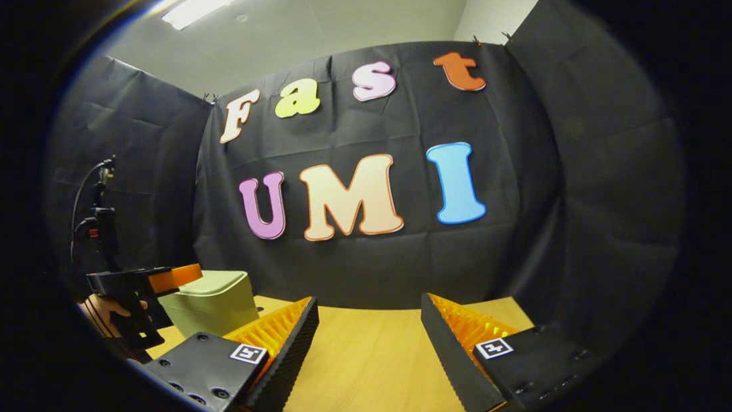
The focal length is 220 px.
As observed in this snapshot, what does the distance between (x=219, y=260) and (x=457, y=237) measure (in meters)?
1.154

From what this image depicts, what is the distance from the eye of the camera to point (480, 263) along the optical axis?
0.623 metres

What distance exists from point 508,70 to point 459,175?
68.5 cm

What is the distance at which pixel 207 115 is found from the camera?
1.035m

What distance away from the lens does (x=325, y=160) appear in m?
0.806

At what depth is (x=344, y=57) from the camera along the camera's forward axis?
0.876 m

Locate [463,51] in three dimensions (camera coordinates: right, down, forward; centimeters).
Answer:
(47.8, -86.1, 71.0)

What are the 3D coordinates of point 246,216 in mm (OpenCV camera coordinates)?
(-558, 56, 888)

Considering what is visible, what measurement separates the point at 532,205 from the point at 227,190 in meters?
1.343

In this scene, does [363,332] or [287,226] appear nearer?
[363,332]

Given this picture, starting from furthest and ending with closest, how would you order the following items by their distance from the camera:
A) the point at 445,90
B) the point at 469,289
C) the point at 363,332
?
the point at 445,90 > the point at 469,289 > the point at 363,332

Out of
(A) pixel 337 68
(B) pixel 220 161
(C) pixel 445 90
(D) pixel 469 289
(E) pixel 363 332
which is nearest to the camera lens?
(E) pixel 363 332

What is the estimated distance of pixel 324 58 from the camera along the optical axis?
0.900 m

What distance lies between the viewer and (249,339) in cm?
8.1

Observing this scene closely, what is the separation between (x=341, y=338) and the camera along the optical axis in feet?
1.728

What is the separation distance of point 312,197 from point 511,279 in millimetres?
827

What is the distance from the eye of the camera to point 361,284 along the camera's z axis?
73.2cm

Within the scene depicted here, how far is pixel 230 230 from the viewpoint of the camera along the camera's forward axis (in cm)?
91.6

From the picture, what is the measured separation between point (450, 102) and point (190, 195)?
58.17 inches

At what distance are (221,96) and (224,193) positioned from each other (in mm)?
904

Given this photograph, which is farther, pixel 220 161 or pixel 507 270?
pixel 220 161

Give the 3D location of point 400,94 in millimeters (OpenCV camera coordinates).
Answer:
(139, -520, 763)

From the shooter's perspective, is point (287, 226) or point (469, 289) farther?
point (287, 226)
